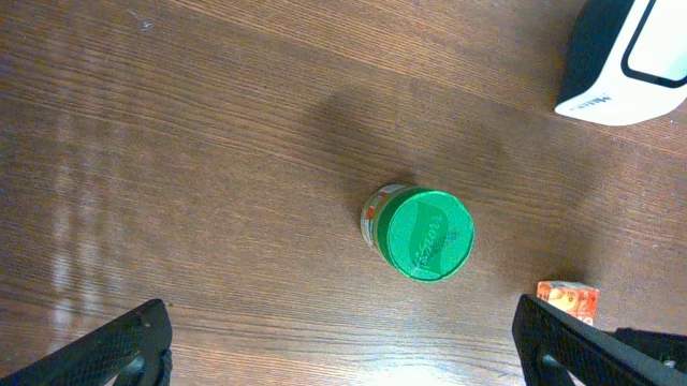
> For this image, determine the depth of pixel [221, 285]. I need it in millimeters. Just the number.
303
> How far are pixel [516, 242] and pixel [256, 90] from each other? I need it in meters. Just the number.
0.291
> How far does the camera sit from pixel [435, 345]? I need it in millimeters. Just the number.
344
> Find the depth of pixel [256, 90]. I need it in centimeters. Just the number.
29.7
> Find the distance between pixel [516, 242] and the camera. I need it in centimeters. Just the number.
35.2
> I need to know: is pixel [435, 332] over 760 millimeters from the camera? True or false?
false
